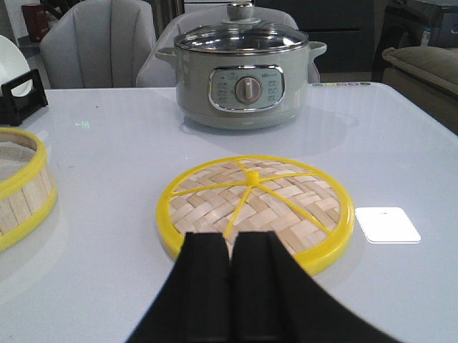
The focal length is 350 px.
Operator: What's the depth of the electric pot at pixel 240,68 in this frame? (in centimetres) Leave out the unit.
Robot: 53.7
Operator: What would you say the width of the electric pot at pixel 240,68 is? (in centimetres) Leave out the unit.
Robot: 25.7
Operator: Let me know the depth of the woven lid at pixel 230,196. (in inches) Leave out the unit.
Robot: 14.9
